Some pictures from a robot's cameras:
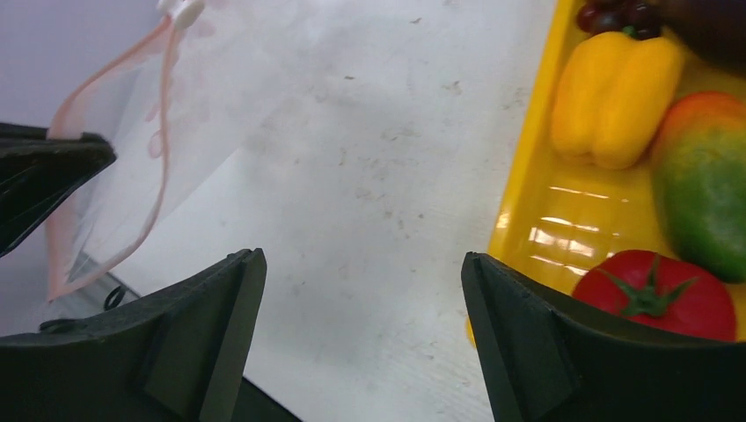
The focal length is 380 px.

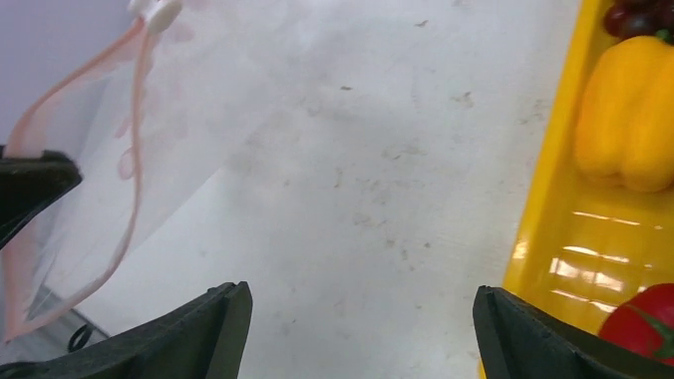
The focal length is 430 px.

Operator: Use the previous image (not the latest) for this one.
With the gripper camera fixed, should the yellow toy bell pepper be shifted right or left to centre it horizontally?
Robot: Left
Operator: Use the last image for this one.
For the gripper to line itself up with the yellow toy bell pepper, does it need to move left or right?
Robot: Right
